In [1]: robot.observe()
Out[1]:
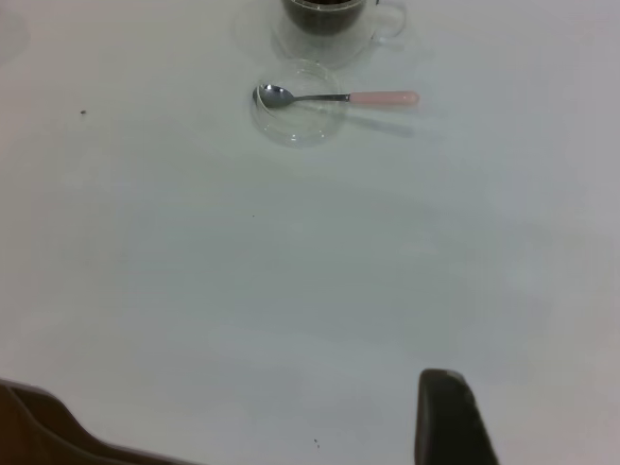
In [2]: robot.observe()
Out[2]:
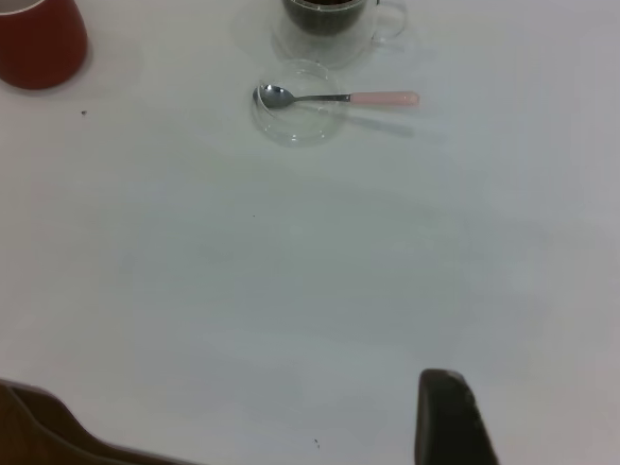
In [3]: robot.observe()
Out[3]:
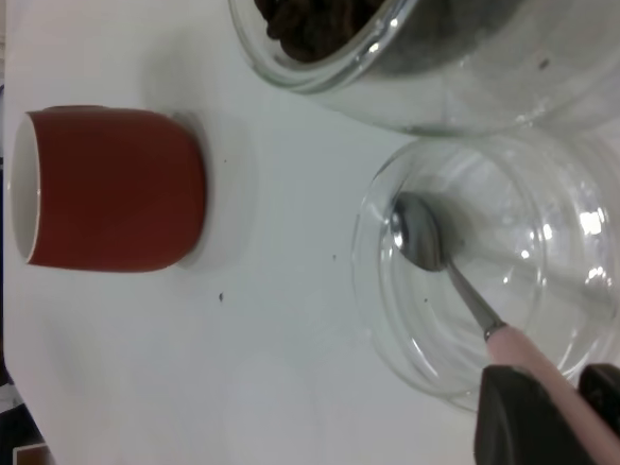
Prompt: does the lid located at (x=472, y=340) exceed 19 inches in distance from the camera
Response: No

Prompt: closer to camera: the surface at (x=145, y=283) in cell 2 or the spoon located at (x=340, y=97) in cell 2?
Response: surface at (x=145, y=283) in cell 2

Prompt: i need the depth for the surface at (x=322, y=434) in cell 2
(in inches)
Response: 17.8

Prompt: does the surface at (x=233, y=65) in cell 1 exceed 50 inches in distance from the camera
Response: No

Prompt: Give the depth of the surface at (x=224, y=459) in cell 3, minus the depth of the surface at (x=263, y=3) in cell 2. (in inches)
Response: -12.0

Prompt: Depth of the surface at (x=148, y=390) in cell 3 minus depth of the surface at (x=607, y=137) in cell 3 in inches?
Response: 11.0

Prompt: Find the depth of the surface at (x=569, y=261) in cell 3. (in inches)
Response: 6.9

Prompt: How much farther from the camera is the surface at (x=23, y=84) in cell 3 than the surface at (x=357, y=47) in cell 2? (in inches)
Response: 5.3

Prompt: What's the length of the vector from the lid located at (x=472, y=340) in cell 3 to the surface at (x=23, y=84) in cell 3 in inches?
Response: 27.8

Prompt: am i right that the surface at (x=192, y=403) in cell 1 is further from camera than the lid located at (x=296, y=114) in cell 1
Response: No

